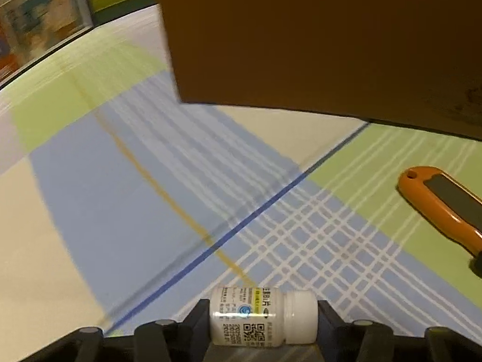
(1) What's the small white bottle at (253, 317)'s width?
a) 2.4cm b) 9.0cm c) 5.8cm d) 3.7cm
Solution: a)
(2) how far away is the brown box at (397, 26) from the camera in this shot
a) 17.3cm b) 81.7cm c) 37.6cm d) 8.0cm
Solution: a)
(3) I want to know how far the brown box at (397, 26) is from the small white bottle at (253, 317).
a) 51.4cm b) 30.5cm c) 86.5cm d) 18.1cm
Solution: d)
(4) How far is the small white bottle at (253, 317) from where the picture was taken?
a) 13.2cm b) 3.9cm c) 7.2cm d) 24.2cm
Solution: a)
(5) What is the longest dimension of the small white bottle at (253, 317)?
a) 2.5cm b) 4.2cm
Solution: b)
